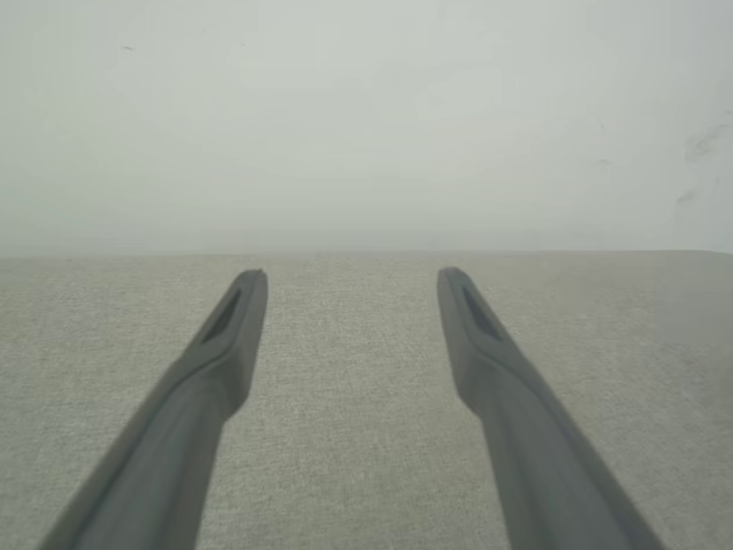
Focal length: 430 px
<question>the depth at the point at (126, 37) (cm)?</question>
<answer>Approx. 43.5cm.</answer>
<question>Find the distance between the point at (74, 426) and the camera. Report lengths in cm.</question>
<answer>Approx. 23.1cm.</answer>
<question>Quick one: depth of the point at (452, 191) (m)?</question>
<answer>Approx. 0.624m.</answer>
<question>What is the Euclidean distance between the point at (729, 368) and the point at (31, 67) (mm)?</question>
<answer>Approx. 705mm.</answer>
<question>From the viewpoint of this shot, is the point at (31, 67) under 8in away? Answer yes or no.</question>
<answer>No.</answer>
